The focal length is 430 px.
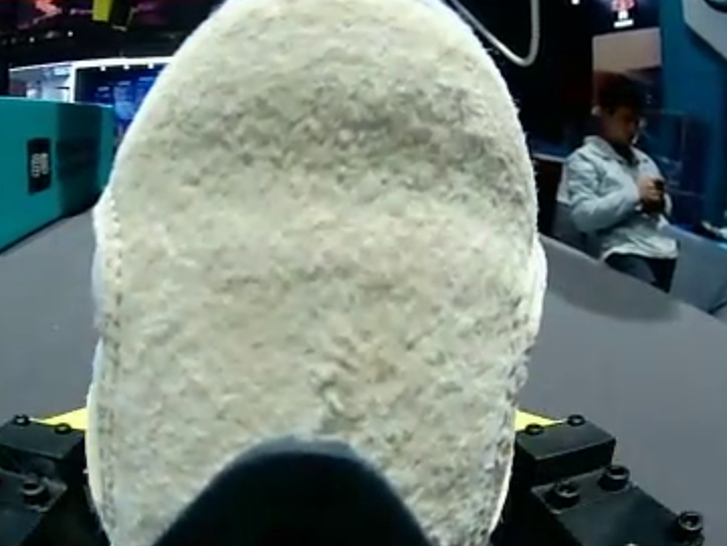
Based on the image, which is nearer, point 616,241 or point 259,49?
point 259,49

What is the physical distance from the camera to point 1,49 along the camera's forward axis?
3.420 meters

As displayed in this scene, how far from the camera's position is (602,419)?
0.534 ft

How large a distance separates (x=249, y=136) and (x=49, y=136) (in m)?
0.463

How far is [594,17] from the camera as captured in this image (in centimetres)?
331.6

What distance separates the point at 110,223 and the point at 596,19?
4776 millimetres

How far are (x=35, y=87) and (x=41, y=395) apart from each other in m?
6.012

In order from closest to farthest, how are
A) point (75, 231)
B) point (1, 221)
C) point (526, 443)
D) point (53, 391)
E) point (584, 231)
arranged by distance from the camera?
point (526, 443), point (53, 391), point (1, 221), point (75, 231), point (584, 231)

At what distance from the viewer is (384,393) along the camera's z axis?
5.1 cm

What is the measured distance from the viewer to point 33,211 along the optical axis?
335mm

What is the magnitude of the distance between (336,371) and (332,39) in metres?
0.040

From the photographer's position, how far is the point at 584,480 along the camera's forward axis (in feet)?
0.231

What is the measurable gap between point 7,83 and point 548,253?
246.03 inches

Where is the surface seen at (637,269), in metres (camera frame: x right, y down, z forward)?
(0.939, 0.006, 1.245)

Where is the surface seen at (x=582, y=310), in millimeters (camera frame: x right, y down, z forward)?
(163, 29, 287)

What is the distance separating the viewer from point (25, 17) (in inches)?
134.38

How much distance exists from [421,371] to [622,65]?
14.268 feet

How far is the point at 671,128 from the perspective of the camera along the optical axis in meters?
2.072

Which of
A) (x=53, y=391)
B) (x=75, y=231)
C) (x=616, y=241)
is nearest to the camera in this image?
(x=53, y=391)

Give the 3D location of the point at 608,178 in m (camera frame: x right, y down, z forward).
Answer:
(0.980, -0.349, 1.463)

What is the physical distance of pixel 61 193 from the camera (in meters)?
0.402

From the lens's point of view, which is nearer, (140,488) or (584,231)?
(140,488)
